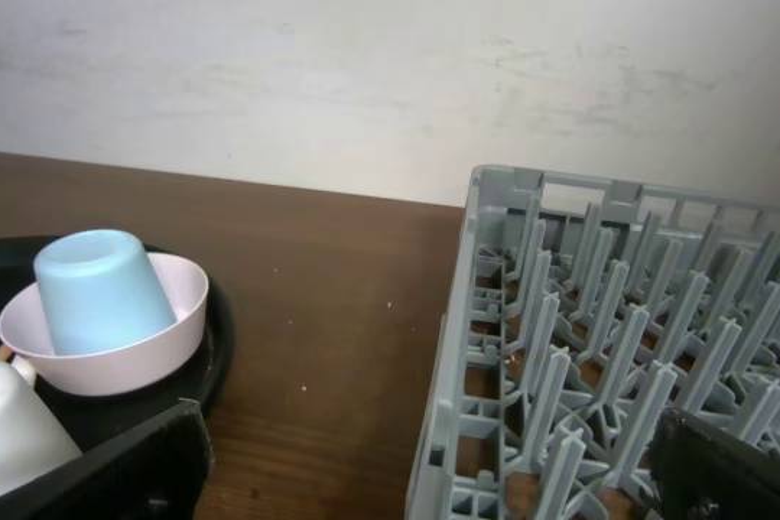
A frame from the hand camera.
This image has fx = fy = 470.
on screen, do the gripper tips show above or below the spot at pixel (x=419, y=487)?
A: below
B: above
B: above
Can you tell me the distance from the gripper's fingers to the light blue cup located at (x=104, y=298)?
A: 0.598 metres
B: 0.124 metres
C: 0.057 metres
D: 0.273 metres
D: 0.273 metres
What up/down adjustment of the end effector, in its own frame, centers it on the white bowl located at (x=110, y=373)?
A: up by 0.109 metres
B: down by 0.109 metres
B: down by 0.109 metres
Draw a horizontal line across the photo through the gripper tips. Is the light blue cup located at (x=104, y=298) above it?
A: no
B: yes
B: yes
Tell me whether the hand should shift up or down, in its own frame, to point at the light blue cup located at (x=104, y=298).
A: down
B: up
A: down
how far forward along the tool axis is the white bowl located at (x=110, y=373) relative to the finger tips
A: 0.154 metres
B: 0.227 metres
A: 0.154 metres
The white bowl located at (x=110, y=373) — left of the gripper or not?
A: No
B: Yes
B: Yes
